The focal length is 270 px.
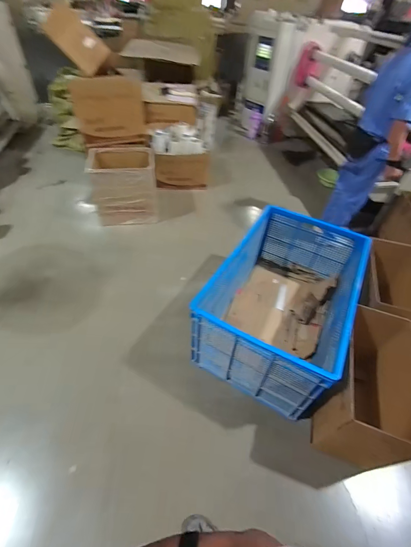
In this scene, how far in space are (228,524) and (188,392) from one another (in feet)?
2.025

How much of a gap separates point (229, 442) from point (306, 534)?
0.476 metres

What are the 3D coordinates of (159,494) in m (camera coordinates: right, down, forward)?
(-0.237, 1.137, 1.375)

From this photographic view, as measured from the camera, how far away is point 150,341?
5.229 ft

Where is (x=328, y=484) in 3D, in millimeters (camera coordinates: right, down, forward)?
(557, 955, 1212)

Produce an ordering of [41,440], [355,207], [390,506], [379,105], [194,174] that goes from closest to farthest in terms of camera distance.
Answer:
[390,506]
[41,440]
[379,105]
[355,207]
[194,174]

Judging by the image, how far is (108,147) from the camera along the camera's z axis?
2453 millimetres

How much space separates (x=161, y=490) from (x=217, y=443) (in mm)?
358

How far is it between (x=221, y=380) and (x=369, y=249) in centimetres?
110.8

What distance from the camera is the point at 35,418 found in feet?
4.311

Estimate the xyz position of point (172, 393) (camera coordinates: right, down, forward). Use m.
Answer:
(-0.189, 0.700, 1.556)

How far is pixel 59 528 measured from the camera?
3.944 feet

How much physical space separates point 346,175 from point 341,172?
0.077 metres

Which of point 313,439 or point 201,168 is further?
point 201,168

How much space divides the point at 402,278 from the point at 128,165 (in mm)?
2156

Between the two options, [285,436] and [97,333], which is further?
[97,333]

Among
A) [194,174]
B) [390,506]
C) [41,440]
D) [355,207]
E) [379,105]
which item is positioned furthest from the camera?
[194,174]

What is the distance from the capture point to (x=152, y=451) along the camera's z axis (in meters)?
1.450

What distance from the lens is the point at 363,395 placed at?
145.3 centimetres

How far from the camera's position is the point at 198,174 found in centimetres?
258.7

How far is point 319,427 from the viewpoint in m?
1.236

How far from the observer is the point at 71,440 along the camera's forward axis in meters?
1.348
